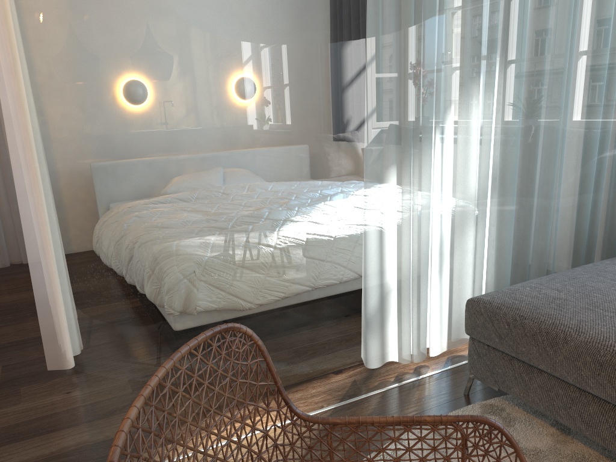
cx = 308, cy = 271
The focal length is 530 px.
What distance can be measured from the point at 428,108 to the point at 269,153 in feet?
2.07

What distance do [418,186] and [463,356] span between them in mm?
799

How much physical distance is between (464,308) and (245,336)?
1376mm

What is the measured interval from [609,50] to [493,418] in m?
1.62

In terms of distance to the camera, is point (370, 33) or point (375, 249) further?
point (375, 249)

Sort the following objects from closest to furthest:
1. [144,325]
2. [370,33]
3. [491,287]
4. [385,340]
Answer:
[144,325], [370,33], [385,340], [491,287]

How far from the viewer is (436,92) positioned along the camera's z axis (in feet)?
6.20

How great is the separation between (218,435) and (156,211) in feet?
2.55

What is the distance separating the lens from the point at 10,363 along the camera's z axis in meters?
2.53

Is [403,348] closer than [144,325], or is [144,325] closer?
[144,325]

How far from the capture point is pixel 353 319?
77.3 inches

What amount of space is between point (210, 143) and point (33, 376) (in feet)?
4.99

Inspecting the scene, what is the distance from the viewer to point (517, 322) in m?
1.74

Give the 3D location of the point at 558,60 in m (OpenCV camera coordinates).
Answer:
(1.00, -0.84, 2.13)

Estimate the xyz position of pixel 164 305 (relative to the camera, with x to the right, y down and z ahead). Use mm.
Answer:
(-436, 104, 1617)

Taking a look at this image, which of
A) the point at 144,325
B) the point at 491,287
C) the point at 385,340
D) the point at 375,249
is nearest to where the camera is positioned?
the point at 144,325

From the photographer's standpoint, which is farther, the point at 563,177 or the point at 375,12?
the point at 563,177

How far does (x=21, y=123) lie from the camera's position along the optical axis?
6.68ft

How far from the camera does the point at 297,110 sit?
1.66m

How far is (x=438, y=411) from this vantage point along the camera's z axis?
6.42 feet

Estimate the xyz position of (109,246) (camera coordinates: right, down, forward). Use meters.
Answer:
(-0.56, -0.07, 1.50)

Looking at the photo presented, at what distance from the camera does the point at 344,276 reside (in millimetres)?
1899

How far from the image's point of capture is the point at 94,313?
60.1 inches
